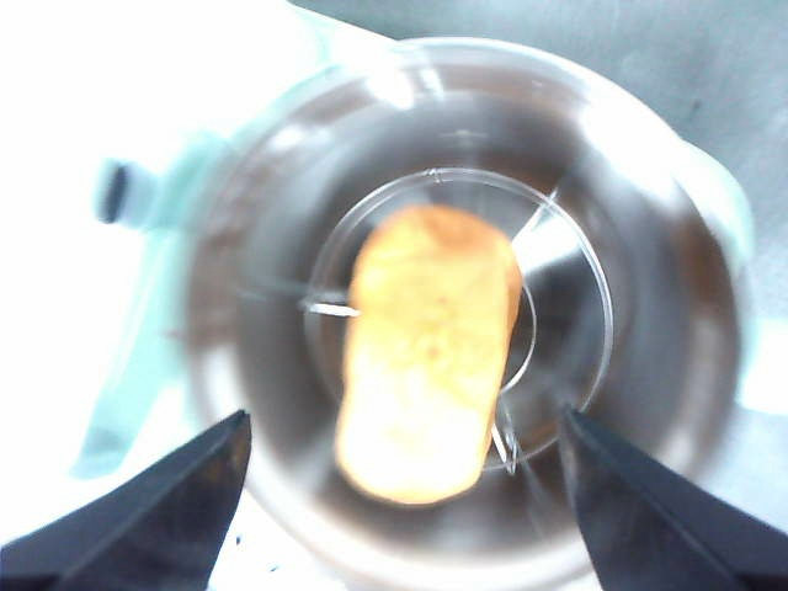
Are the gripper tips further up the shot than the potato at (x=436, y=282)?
No.
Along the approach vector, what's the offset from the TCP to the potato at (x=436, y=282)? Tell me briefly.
Looks like 48 millimeters.
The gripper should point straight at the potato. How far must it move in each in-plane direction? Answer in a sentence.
I'd say 9 millimeters right and 17 millimeters up.
